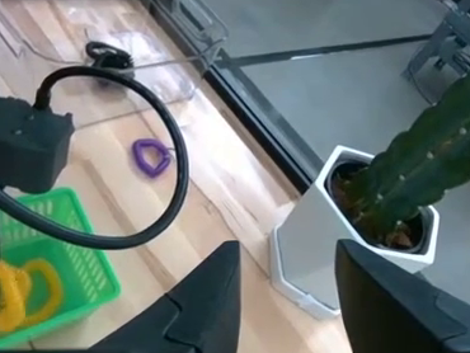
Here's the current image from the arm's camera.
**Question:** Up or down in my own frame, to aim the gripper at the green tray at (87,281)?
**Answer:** down

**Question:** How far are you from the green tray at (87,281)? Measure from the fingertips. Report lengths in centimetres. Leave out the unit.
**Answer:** 30.6

